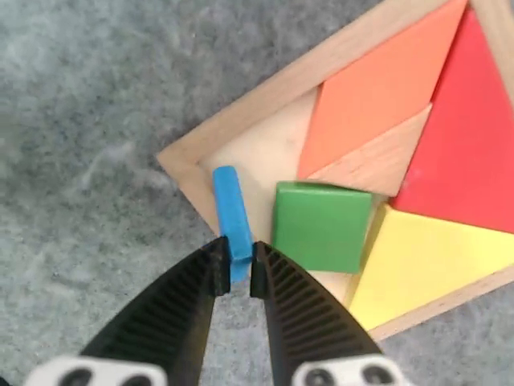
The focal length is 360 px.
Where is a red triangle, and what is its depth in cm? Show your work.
Location: (470, 137)
Edges: (452, 220), (487, 46)
Span in the image = sqrt((487 - 452)**2 + (220 - 46)**2) = 177 px
Physical span ~ 6.1 cm
Distance = focal length * physical span / span in the image = 360 * 6.1 / 177 = 12.4 cm
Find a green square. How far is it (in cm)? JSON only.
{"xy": [321, 227], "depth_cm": 13.8}
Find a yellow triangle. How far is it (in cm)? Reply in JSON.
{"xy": [434, 257], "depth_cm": 14.4}
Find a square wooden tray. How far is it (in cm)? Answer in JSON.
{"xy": [173, 158], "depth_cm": 13.3}
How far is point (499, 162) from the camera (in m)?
0.129
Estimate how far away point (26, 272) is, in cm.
15.2
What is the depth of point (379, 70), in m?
0.117
